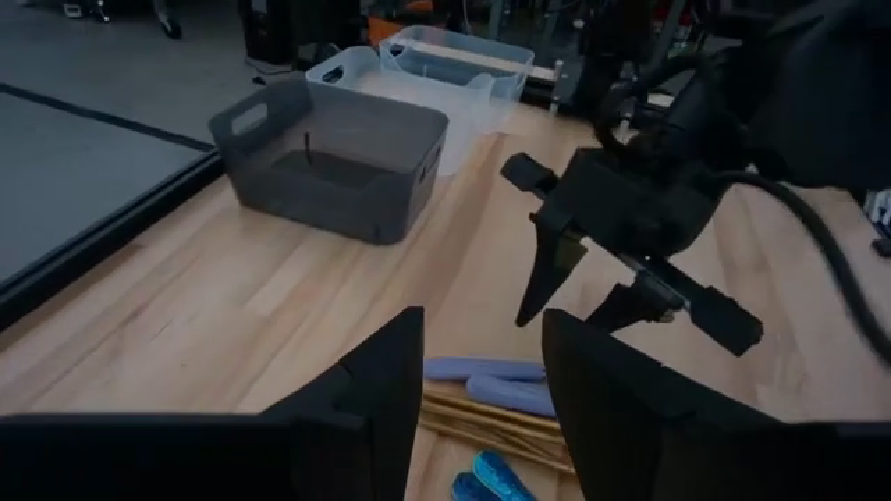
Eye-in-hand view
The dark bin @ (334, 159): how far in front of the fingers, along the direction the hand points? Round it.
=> 17 inches.
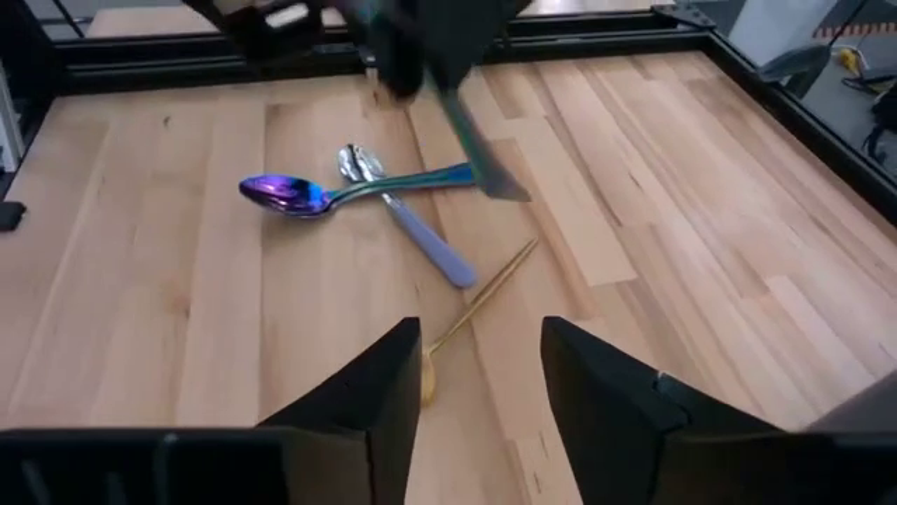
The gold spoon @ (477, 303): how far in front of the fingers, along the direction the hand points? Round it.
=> 7 inches.
